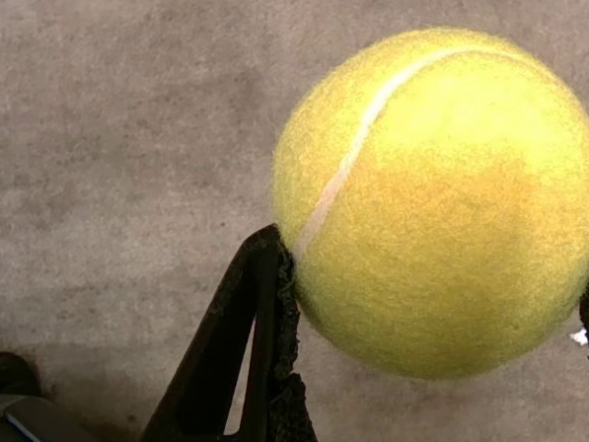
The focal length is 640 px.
What's the distance from my viewpoint to pixel column 333, row 55?
A) 56.1 cm
B) 94.8 cm

A

camera to pixel column 195, row 38 distance pls
A) 28.1 cm
B) 57.7 cm

B

Quick one: depth of pixel column 63, row 124?
A) 115.2 cm
B) 58.9 cm

B

